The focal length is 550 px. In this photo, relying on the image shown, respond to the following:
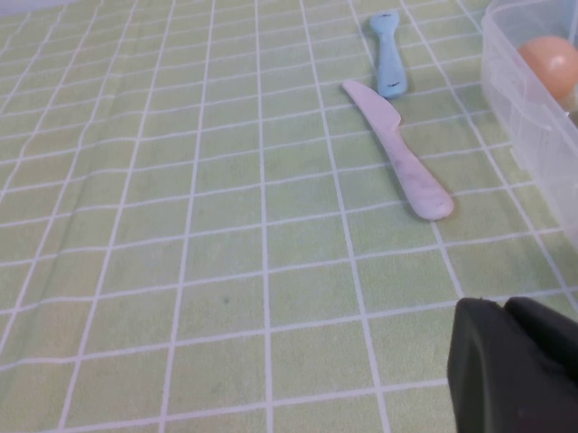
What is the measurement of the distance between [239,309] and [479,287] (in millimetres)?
123

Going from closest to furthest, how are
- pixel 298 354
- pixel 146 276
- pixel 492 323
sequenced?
pixel 492 323 → pixel 298 354 → pixel 146 276

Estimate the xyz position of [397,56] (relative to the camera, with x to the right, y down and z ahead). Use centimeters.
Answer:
(8.8, -13.7, 45.4)

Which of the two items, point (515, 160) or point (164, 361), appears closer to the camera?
point (164, 361)

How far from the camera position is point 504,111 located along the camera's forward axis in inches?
14.00

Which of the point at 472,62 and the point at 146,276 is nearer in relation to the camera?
the point at 146,276

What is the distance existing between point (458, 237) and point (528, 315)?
0.202 meters

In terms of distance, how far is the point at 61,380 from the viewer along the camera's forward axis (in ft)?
0.911

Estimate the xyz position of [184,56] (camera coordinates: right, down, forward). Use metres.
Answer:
(-0.104, -0.163, 0.543)

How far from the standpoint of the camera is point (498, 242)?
0.295m

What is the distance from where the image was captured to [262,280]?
304 millimetres

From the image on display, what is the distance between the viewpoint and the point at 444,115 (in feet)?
1.286

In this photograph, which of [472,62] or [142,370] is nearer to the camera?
[142,370]

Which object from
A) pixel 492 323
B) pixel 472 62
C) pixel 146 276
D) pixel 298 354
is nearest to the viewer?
pixel 492 323

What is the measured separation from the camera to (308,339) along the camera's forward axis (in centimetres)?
27.0

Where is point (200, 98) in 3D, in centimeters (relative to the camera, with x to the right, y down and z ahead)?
(-7.8, -10.7, 47.4)

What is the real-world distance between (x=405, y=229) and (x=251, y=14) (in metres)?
0.376

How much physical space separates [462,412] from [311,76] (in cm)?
39.6

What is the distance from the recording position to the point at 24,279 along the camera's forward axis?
339 mm

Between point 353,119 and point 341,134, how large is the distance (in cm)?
2.1

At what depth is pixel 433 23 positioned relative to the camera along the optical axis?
1.661ft

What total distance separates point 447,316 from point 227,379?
0.110 meters

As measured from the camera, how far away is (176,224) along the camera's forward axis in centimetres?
35.4
